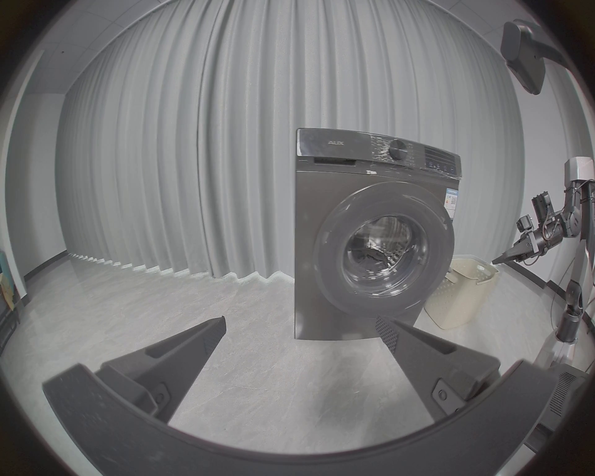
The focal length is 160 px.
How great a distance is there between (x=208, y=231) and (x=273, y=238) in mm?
452

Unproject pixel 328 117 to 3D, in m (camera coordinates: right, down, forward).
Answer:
(0.183, -0.693, 0.790)

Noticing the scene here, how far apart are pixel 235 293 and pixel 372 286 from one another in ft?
2.764

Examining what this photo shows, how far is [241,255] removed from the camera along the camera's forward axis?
110.6cm

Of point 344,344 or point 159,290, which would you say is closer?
point 344,344

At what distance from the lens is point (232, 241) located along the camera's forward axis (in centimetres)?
104.6

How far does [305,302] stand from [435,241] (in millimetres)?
544

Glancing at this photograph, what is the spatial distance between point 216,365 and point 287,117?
130.2cm

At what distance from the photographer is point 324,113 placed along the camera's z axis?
0.779m

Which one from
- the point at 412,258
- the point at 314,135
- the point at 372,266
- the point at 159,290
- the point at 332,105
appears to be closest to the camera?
the point at 314,135

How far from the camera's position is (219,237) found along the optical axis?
3.540 ft

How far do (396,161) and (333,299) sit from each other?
492 mm

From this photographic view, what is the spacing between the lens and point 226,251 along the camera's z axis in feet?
3.733

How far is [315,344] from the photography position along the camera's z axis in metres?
0.663

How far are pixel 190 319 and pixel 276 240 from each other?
73.7 centimetres

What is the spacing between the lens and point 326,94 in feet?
2.409

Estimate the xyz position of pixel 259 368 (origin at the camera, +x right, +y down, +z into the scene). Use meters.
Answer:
(-0.154, 0.537, 0.543)

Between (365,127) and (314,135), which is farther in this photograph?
(365,127)

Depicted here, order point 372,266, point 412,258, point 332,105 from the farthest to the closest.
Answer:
point 332,105 > point 372,266 > point 412,258

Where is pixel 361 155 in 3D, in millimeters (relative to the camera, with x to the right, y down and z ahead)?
(179, -228, 401)

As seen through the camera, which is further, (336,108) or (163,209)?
(163,209)

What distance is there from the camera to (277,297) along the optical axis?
99.2cm

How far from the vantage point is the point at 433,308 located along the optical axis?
71.3 cm
